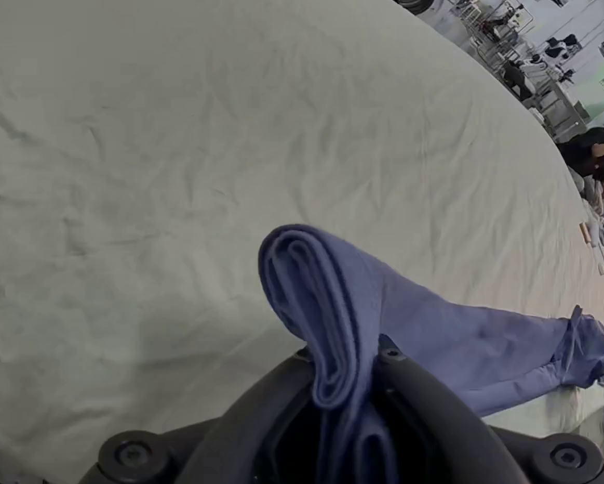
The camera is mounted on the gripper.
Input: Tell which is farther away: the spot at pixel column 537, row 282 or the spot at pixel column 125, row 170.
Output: the spot at pixel column 537, row 282
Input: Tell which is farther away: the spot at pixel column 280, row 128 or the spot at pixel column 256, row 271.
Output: the spot at pixel column 280, row 128
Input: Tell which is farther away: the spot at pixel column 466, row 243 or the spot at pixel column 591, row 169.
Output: the spot at pixel column 591, row 169
